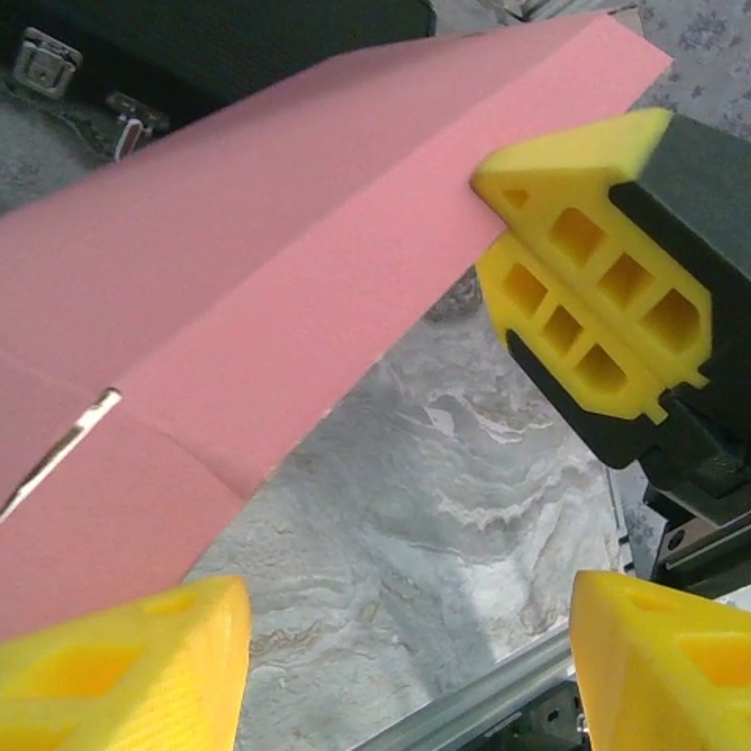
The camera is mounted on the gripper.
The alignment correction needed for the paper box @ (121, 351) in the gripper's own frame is 4.2 cm to the left and 3.7 cm up.
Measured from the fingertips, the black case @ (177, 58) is 34.6 cm away.
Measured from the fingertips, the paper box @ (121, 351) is 5.7 cm away.
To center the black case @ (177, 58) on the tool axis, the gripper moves 12.8 cm to the left and 8.5 cm up.
